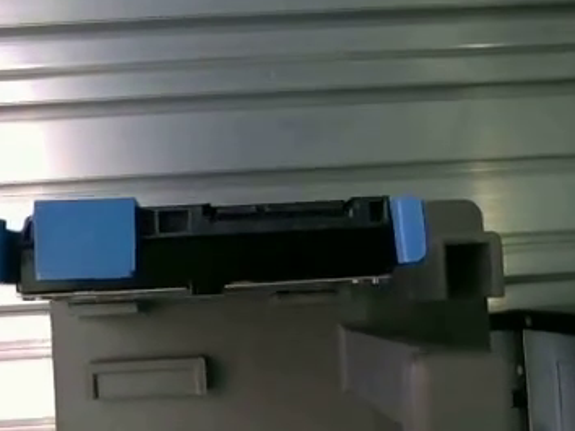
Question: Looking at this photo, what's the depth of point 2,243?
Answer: 157mm

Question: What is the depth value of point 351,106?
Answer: 340mm

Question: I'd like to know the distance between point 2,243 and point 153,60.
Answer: 194mm

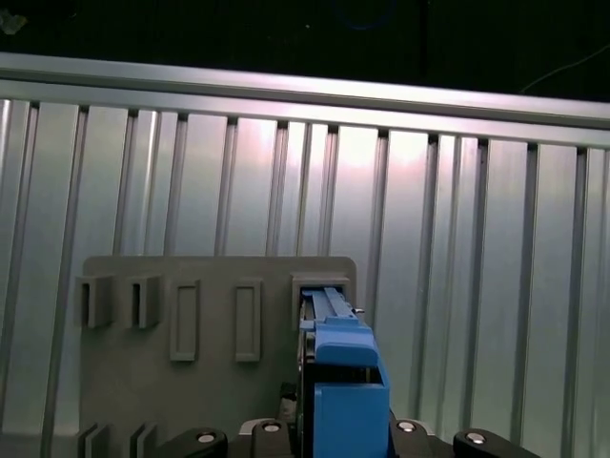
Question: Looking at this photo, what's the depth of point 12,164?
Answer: 293mm

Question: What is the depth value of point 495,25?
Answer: 1128mm

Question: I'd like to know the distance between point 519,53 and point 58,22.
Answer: 1404mm

